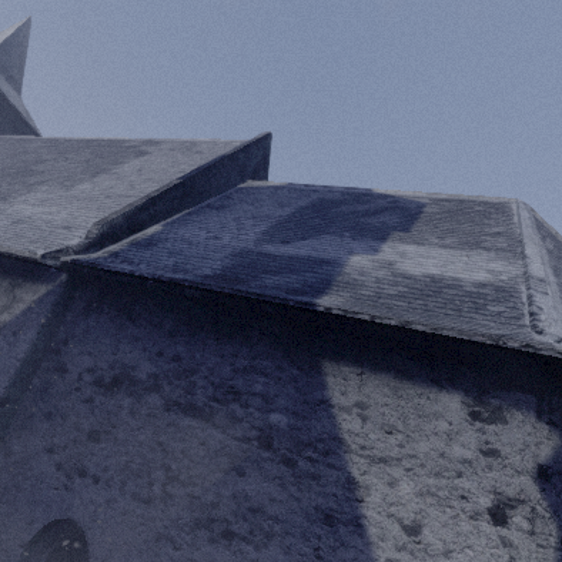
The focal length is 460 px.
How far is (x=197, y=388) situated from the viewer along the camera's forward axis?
5.45 meters

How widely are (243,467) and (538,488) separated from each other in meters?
2.77

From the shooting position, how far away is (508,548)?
414 cm

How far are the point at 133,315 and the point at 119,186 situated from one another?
14.0 feet

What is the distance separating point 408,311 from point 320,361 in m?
1.11

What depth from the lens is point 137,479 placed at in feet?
16.7

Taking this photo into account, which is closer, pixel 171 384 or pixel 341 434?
pixel 341 434

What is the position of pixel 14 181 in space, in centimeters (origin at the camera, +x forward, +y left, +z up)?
(1012, 628, 233)

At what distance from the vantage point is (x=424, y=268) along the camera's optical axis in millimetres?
6402

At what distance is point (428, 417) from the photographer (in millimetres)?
4756

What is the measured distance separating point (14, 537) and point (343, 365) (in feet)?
14.6

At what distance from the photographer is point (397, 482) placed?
14.9 ft

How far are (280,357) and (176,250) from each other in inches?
106

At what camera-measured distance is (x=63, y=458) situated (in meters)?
5.42

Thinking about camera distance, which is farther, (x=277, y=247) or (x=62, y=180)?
(x=62, y=180)

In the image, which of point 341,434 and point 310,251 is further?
point 310,251

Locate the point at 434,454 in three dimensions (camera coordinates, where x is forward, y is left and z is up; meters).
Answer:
(4.59, -1.45, -1.68)

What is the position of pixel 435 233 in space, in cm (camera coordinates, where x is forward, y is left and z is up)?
(780, -245, 76)

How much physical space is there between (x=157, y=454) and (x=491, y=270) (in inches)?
191

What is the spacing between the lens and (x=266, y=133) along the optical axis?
40.9 ft

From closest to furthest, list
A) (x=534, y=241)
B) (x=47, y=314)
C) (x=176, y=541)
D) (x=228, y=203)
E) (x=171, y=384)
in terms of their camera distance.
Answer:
1. (x=176, y=541)
2. (x=171, y=384)
3. (x=47, y=314)
4. (x=534, y=241)
5. (x=228, y=203)

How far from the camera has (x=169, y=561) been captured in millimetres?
4631

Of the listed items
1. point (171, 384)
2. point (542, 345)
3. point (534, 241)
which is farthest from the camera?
point (534, 241)
